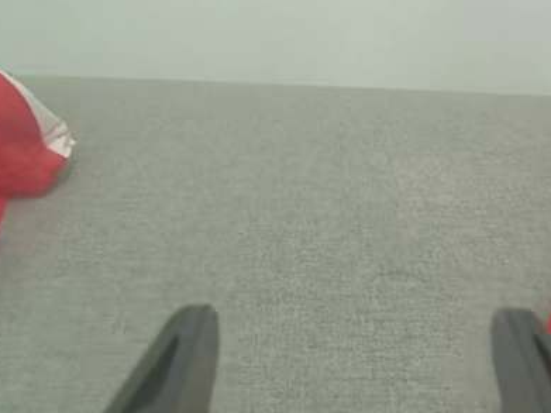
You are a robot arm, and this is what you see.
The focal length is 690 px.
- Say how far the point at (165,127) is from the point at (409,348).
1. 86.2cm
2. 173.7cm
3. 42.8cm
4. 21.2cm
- 4
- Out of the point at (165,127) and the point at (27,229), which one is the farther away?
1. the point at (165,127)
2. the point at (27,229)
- 1
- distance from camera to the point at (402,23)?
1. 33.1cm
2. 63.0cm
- 2
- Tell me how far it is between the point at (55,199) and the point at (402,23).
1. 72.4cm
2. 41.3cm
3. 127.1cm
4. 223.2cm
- 2
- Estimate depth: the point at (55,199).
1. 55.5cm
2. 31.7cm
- 2
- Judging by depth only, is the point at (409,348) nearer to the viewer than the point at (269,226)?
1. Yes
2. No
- 1
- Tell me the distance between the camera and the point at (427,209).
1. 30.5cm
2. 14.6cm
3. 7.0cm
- 1
